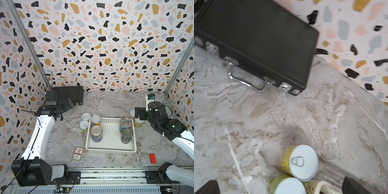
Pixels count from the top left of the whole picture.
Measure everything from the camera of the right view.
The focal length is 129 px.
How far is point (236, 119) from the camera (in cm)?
32.5
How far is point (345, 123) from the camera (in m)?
0.445
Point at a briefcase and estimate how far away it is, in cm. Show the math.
Pixel: (258, 39)
Edges: (232, 78), (281, 6)
Apparent size = √((281 − 232)² + (78 − 6)²) = 87 px
Actual size ≈ 24.0 cm
Depth = focal length × actual size ÷ apparent size = 129 × 24.0 ÷ 87 = 35.6 cm
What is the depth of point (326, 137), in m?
0.406
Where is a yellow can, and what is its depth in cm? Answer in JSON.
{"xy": [300, 162], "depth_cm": 29.5}
